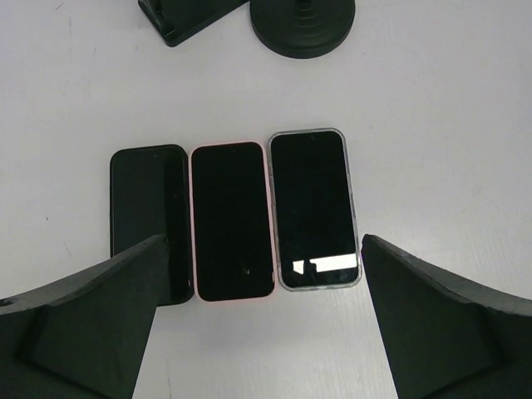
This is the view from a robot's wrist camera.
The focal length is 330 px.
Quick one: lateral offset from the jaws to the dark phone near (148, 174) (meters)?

left 0.114 m

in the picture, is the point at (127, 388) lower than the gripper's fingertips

yes

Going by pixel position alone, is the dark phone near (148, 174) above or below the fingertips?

above

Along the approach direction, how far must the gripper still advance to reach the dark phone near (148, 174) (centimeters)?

14.0 cm

